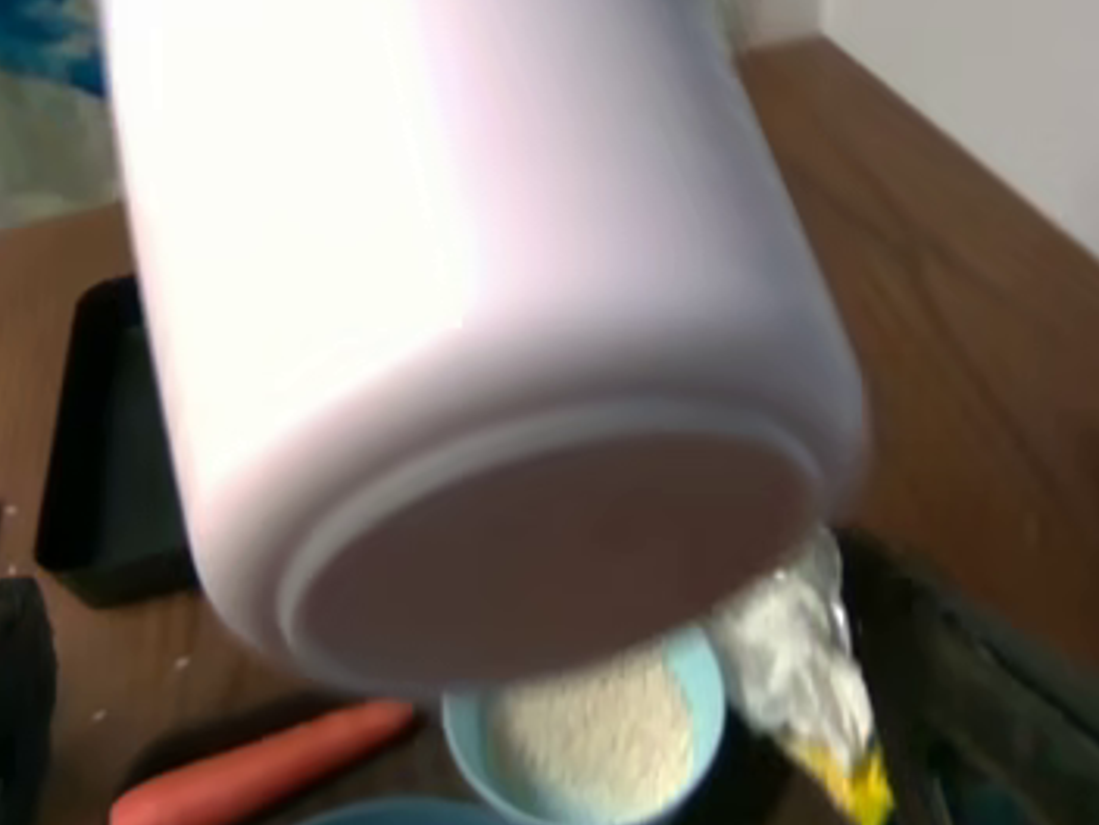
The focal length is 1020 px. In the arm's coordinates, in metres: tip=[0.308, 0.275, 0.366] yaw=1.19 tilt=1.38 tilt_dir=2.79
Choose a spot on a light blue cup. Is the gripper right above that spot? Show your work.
Light blue cup: at (700, 710)
Going straight down, the gripper lands at: (450, 658)
Offset right in the picture ≈ 0.053 m
Offset up in the picture ≈ 0.186 m (measured parallel to the ground, though from here the point appears below the landing spot)
Picture right, in the arm's axes = (cos(yaw), sin(yaw)) = (cos(1.19), sin(1.19)) = (0.372, 0.928)
Picture up, in the arm's axes = (-sin(yaw), cos(yaw)) = (-0.928, 0.372)
Move = offset right × picture right + offset up × picture up = 0.053 × (0.372, 0.928) + 0.186 × (-0.928, 0.372) = (-0.153, 0.118) m
New position = tip + move = (0.308, 0.275) + (-0.153, 0.118) = (0.155, 0.393) m
Length of the move = √((-0.153)² + 0.118²) = 0.193 m
Lined up (within 0.02 m)? 0.193 ≥ 0.02, so no
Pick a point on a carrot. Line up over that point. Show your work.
Carrot: at (223, 789)
Going straight down, the gripper lands at: (450, 658)
Offset right in the picture ≈ -0.159 m
Offset up in the picture ≈ 0.176 m (measured parallel to the ground, though from here the point appears below the landing spot)
Picture right, in the arm's axes = (cos(yaw), sin(yaw)) = (cos(1.19), sin(1.19)) = (0.372, 0.928)
Picture up, in the arm's axes = (-sin(yaw), cos(yaw)) = (-0.928, 0.372)
Move = offset right × picture right + offset up × picture up = -0.159 × (0.372, 0.928) + 0.176 × (-0.928, 0.372) = (-0.222, -0.082) m
New position = tip + move = (0.308, 0.275) + (-0.222, -0.082) = (0.086, 0.193) m
Length of the move = √((-0.222)² + (-0.082)²) = 0.237 m
Lined up before the move (within 0.02 m)? 0.237 ≥ 0.02, so no
